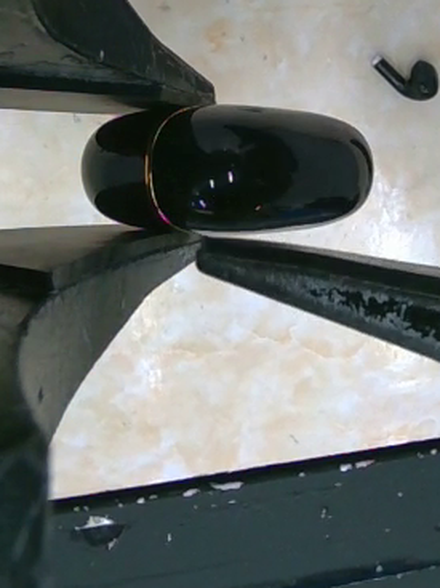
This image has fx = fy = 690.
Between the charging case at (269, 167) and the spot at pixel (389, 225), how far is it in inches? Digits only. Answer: 8.6
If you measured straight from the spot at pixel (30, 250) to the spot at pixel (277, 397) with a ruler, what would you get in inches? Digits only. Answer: 10.6
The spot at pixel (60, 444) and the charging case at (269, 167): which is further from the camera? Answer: spot at pixel (60, 444)
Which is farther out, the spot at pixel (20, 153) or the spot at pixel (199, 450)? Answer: spot at pixel (199, 450)
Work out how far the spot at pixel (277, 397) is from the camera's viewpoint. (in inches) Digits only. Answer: 13.7
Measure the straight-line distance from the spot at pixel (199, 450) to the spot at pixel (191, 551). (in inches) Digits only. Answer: 2.0
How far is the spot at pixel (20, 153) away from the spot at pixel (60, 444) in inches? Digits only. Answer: 5.4
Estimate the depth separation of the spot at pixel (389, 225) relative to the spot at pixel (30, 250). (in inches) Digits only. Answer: 9.2
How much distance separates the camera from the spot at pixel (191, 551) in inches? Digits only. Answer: 14.4
